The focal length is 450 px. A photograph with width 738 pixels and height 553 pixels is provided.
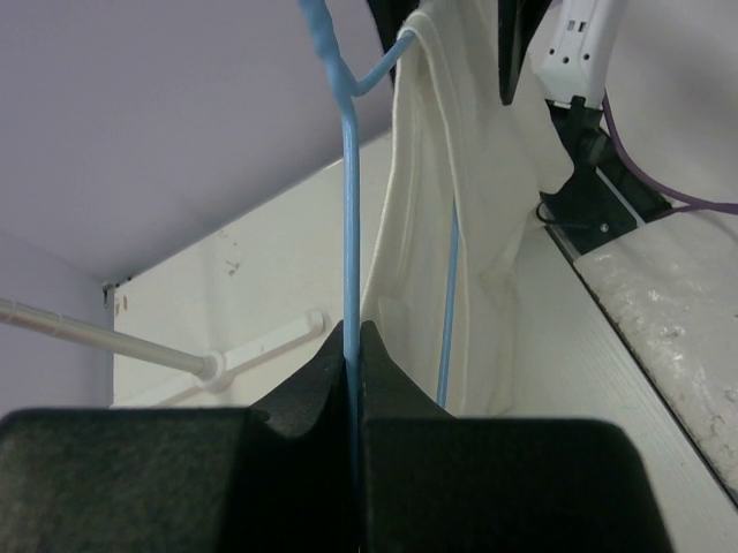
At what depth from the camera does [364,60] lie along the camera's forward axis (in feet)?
2.217

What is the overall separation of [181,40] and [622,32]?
609 millimetres

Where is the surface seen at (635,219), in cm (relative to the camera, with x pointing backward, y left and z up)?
(-51.4, -29.9, 7.0)

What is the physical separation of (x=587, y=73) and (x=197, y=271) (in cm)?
64.3

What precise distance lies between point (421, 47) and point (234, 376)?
0.562 meters

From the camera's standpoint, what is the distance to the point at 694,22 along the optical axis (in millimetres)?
592

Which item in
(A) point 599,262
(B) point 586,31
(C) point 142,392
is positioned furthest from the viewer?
(C) point 142,392

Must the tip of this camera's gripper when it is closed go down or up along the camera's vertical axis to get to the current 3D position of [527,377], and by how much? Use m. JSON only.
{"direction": "down", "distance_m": 0.083}

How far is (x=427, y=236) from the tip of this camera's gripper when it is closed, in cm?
7.1

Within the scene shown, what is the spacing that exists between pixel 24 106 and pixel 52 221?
0.699 feet

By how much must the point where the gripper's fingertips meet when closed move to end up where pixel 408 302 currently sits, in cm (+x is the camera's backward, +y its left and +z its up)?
(-3.9, -2.2, 1.5)

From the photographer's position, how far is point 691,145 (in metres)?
0.529

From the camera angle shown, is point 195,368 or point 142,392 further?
point 142,392

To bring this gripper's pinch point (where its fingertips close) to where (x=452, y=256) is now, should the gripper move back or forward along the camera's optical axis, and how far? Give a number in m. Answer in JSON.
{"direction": "forward", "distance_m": 0.068}

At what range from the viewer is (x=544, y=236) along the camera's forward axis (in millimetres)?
556

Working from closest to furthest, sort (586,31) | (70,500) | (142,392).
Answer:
1. (70,500)
2. (586,31)
3. (142,392)

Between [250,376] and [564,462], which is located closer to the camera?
[564,462]

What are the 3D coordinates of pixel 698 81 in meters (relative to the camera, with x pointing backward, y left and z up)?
(-0.558, -0.404, 0.250)

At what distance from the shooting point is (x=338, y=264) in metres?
0.662

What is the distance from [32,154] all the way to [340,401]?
0.770 meters

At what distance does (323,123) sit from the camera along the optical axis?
0.744m

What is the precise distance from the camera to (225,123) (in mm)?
695

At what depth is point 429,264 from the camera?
199 millimetres

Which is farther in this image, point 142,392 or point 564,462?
point 142,392

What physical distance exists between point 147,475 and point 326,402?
0.177 ft

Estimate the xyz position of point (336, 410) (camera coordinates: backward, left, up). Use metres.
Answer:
(-0.080, 0.007, -0.023)

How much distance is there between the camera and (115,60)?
57.9cm
